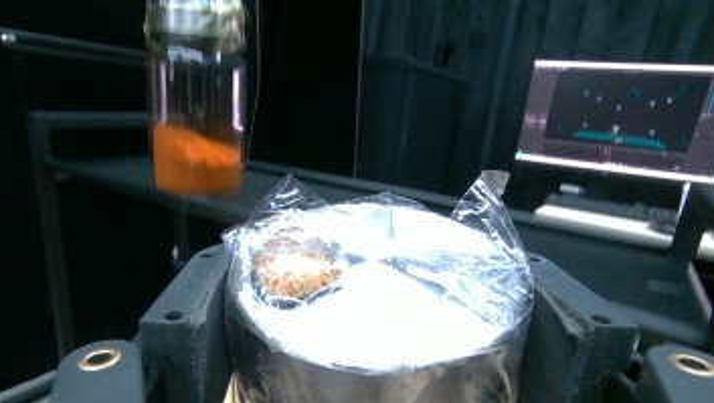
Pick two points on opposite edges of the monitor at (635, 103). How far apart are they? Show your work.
Real span ≈ 40.2 cm
Edges: (632, 175), (638, 63)
Apparent span = √((638 - 632)² + (175 - 63)²) = 112 px
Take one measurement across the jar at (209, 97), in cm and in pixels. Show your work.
Real span ≈ 5.4 cm
Edges: (150, 97), (243, 97)
Apparent span = 243 - 150 = 93 px
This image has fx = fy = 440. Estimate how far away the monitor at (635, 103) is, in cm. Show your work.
Distance from the camera = focal length × real span / apparent span = 440 × 40.2 / 112 = 157.9 cm
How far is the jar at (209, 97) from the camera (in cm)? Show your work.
Distance from the camera = focal length × real span / apparent span = 440 × 5.4 / 93 = 25.5 cm
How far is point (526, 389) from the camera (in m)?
0.086
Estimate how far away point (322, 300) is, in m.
0.077
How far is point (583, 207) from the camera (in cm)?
153.1
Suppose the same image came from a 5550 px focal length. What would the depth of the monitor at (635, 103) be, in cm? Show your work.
Distance from the camera = focal length × real span / apparent span = 5550 × 40.2 / 112 = 1992.1 cm
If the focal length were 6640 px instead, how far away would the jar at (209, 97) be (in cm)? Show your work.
Distance from the camera = focal length × real span / apparent span = 6640 × 5.4 / 93 = 385.5 cm
